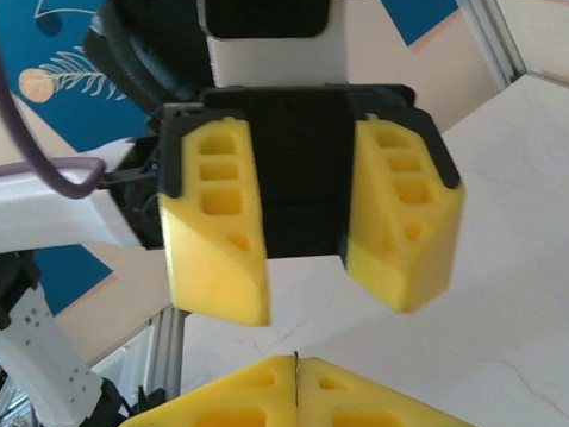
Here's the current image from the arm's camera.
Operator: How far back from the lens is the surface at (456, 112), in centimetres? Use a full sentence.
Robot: The depth of the surface at (456, 112) is 81.5 centimetres.
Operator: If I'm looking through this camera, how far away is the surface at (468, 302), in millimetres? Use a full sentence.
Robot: The depth of the surface at (468, 302) is 494 millimetres.
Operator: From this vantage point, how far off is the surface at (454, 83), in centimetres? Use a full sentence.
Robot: The depth of the surface at (454, 83) is 79.2 centimetres.
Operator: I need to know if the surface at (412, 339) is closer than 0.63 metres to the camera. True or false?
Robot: True
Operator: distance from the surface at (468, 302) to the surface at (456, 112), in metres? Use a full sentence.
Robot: A string stretched from the surface at (468, 302) to the surface at (456, 112) would measure 0.436 metres.
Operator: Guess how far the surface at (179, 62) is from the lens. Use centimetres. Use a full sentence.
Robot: From the lens, the surface at (179, 62) is about 22.2 centimetres away.
